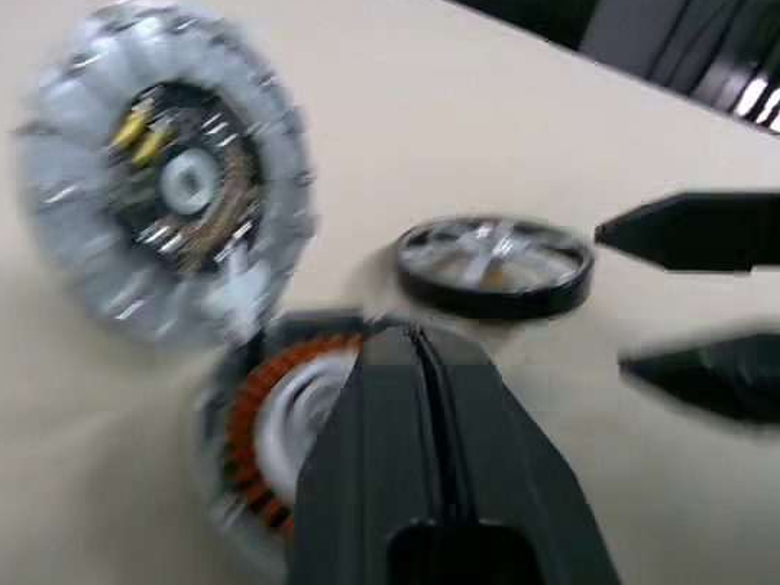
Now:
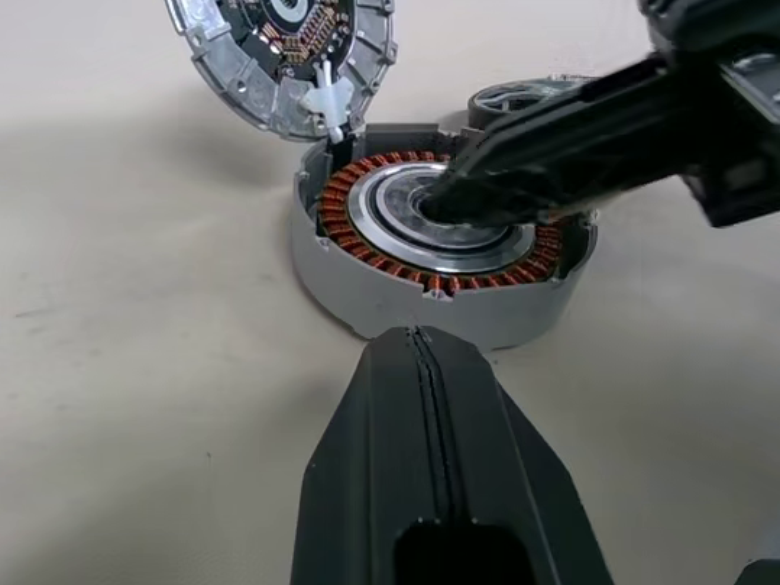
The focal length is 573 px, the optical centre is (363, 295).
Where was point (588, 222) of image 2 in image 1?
hidden
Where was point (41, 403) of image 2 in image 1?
out of view
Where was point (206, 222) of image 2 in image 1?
[89, 432]
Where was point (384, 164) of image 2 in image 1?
[299, 364]
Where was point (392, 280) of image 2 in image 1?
hidden
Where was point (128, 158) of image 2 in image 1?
out of view
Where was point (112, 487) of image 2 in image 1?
out of view
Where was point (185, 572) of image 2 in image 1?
out of view
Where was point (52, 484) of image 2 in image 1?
out of view
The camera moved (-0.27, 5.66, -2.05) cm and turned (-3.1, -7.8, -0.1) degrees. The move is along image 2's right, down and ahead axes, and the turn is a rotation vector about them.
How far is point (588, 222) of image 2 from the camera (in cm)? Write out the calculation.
Same point in image 1: hidden, so can't triangulate
Depth by eye: about 17.5 cm
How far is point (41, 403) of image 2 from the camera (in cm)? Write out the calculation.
Same point in image 1: out of view, so can't triangulate
Depth by eye: about 13.8 cm
